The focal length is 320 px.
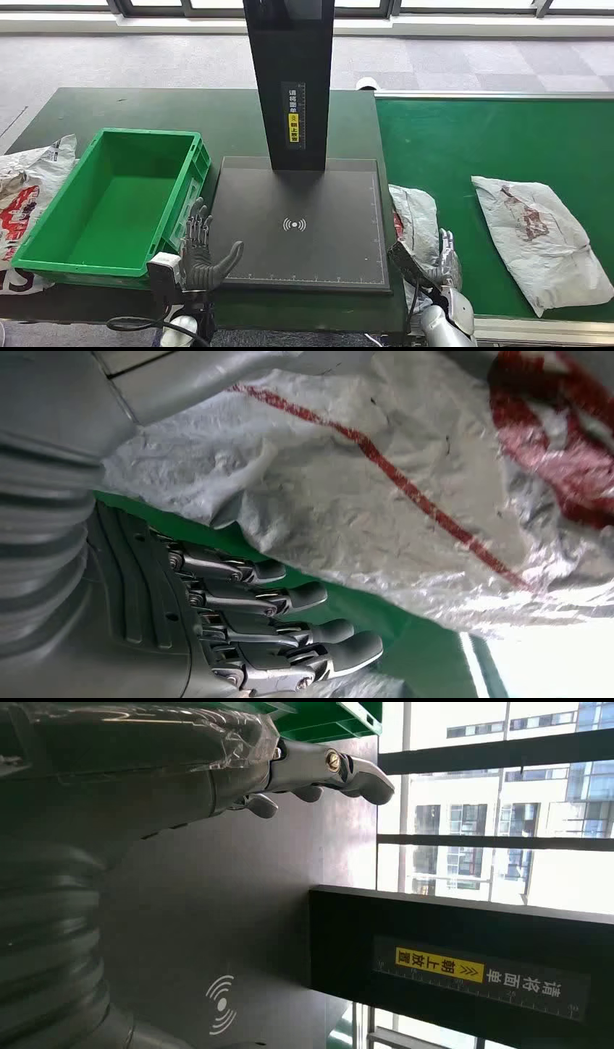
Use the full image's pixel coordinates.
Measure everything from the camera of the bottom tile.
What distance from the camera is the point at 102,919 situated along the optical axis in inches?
7.41
